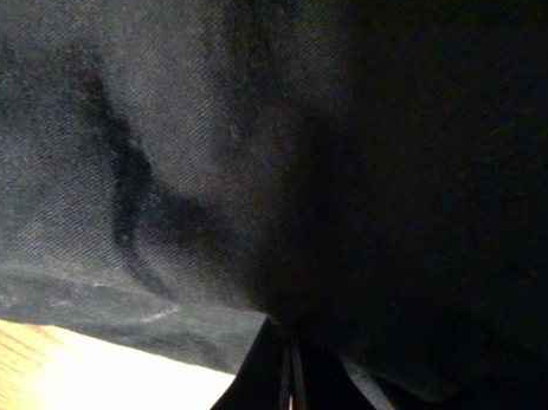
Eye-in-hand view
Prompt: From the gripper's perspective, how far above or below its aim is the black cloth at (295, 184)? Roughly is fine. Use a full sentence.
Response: In the gripper frame, the vertical correction needed to align with the black cloth is 38 millimeters up.

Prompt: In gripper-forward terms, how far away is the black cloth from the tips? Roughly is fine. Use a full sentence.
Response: The remaining forward travel before the fingers are even with the black cloth is 6 millimeters.

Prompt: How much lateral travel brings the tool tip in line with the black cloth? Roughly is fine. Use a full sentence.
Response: To line the gripper up with the black cloth, it needs to move 2 millimeters to the right.

